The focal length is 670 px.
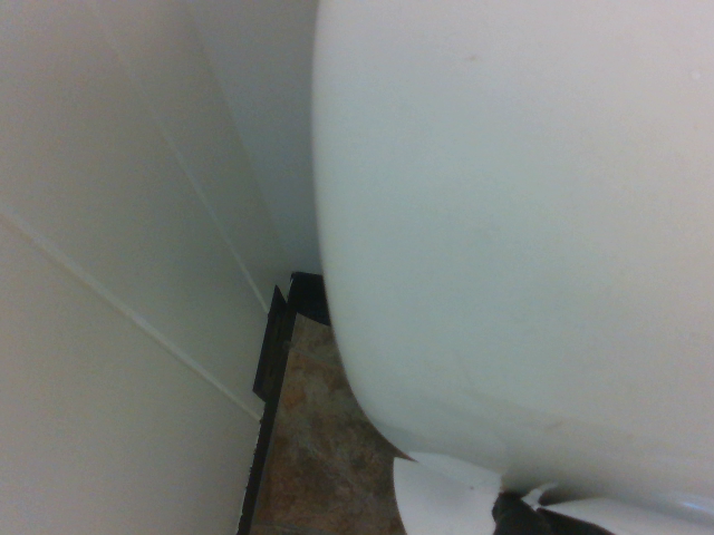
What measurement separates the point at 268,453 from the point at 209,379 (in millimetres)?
381

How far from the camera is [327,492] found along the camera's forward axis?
1008 mm

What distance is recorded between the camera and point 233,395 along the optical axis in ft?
2.458

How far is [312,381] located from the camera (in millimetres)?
1083

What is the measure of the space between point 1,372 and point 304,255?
631 mm

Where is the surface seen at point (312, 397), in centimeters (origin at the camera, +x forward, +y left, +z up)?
(107.2, 7.2, -21.6)

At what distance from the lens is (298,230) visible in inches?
33.90

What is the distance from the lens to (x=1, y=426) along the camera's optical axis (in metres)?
0.322

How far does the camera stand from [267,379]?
36.09 inches

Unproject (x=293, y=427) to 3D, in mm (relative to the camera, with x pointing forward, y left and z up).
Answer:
(1050, 100, -258)

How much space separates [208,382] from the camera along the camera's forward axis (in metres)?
0.650

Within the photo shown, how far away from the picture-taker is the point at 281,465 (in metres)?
1.025

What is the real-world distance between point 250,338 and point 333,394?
309 millimetres

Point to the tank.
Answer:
[502, 223]
